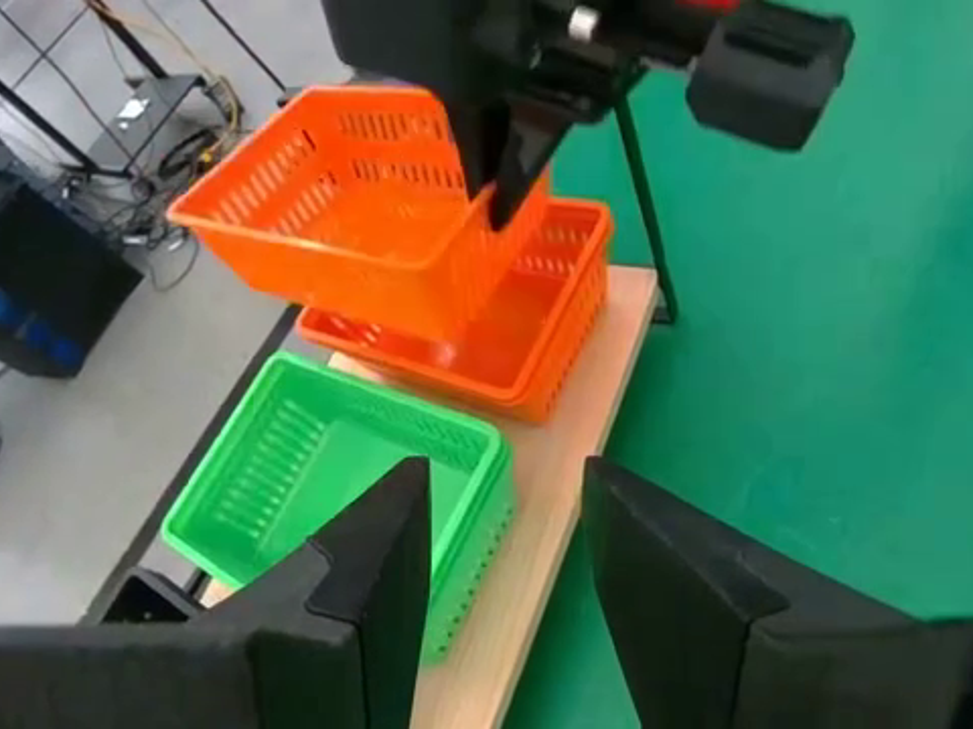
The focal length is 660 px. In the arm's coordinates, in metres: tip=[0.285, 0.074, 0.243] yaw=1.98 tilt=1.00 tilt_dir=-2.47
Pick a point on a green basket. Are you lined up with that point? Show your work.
Green basket: pixel (323, 428)
Going straight down, the gripper lands at: (687, 695)
Offset right in the picture ~ -0.172 m
Offset up in the picture ~ 0.146 m
Picture right, in the arm's axes = (cos(yaw), sin(yaw)) = (cos(1.98), sin(1.98)) = (-0.398, 0.917)
Picture up, in the arm's axes = (-sin(yaw), cos(yaw)) = (-0.917, -0.398)
Move = offset right * picture right + offset up * picture up = -0.172 * (-0.398, 0.917) + 0.146 * (-0.917, -0.398) = (-0.065, -0.216) m
Goal = tip + move = (0.285, 0.074) + (-0.065, -0.216) = (0.220, -0.142) m
Distance to move = sqrt((-0.065)**2 + (-0.216)**2) = 0.226 m
Lined up (within 0.02 m)? 0.226 >= 0.02, so no
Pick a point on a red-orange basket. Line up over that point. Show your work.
Red-orange basket: pixel (333, 211)
Going straight down, the gripper lands at: (687, 695)
Offset right in the picture ~ -0.132 m
Offset up in the picture ~ 0.240 m
Picture right, in the arm's axes = (cos(yaw), sin(yaw)) = (cos(1.98), sin(1.98)) = (-0.398, 0.917)
Picture up, in the arm's axes = (-sin(yaw), cos(yaw)) = (-0.917, -0.398)
Move = offset right * picture right + offset up * picture up = -0.132 * (-0.398, 0.917) + 0.240 * (-0.917, -0.398) = (-0.168, -0.217) m
Goal = tip + move = (0.285, 0.074) + (-0.168, -0.217) = (0.117, -0.143) m
Distance to move = sqrt((-0.168)**2 + (-0.217)**2) = 0.274 m
Already lined up (within 0.02 m)? 0.274 >= 0.02, so no
